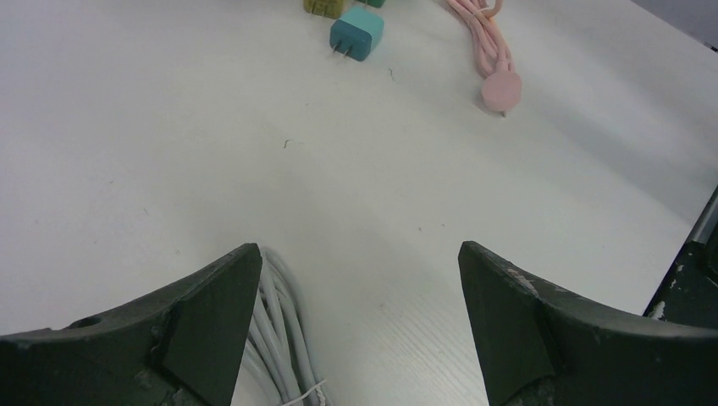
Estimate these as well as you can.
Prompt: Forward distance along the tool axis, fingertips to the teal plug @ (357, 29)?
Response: 0.279 m

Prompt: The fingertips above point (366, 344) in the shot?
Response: yes

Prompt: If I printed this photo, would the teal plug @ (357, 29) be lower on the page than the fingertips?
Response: no

